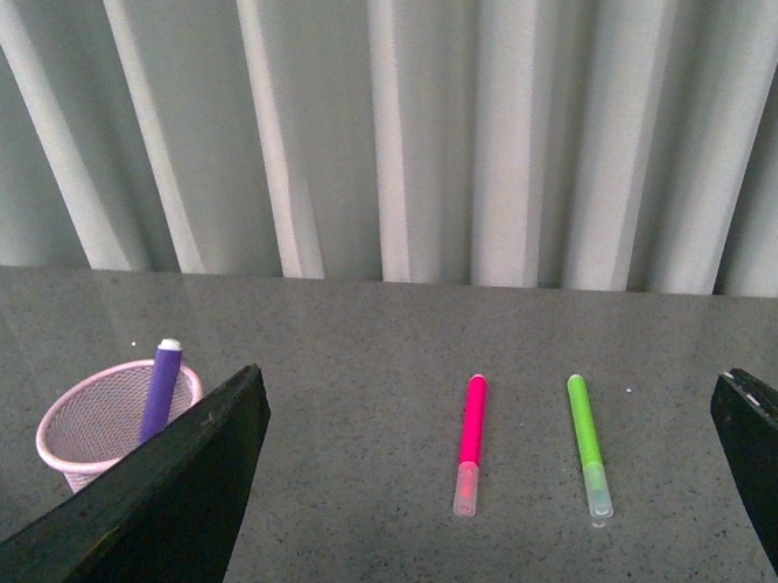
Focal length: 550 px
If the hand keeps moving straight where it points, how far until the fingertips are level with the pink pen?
The approach-axis offset between the TCP and the pink pen is 21.6cm.

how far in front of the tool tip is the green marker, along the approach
The remaining forward travel before the fingers are even with the green marker is 21.4cm.

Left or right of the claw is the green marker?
From the hand's current position, the green marker is to the right.

